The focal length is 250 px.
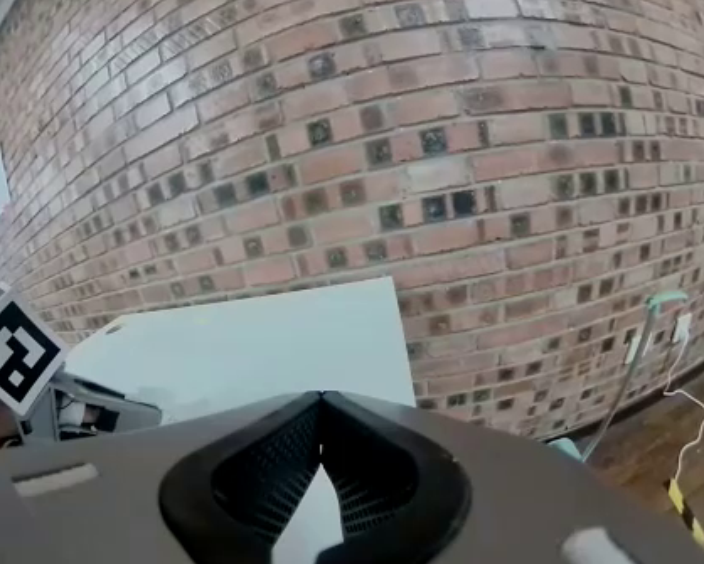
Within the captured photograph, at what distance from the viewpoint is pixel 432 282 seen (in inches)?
19.87

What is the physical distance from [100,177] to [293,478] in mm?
818

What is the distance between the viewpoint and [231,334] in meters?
0.40

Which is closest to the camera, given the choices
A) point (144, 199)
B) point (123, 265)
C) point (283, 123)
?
point (283, 123)

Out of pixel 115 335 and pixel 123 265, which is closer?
pixel 115 335

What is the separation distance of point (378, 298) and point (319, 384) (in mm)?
192

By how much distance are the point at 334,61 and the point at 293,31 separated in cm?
10.3

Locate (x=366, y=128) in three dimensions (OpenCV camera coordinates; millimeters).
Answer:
(30, -269, 402)

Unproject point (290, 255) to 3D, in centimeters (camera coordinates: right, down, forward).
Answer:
(-12.5, -5.5, 50.3)

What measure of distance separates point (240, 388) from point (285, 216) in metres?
0.33

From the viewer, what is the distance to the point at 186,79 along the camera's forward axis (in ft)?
1.19

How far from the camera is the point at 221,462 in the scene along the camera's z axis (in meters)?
0.05

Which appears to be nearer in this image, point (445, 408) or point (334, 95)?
point (334, 95)

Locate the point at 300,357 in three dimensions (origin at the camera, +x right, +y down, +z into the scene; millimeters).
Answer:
(-65, 98, 314)

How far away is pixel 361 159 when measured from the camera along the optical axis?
1.391 ft

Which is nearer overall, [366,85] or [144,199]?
[366,85]

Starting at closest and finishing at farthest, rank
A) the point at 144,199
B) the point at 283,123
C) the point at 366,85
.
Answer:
the point at 366,85, the point at 283,123, the point at 144,199

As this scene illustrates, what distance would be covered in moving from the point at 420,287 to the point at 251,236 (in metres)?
0.36

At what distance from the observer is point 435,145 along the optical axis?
40.7 cm

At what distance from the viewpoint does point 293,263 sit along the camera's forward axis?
0.51 meters

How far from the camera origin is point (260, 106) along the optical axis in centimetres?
39.2

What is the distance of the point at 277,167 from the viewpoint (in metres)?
0.44

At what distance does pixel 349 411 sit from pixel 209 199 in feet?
1.74
